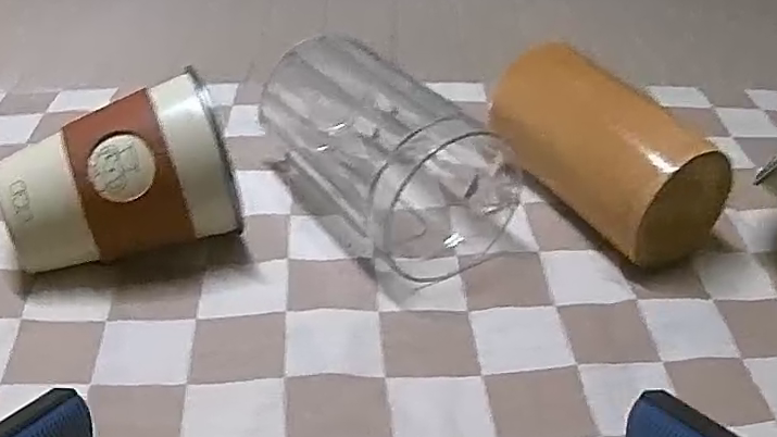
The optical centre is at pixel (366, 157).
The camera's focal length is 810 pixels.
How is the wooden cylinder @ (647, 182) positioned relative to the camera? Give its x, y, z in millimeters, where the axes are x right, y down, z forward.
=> (129, -10, 349)
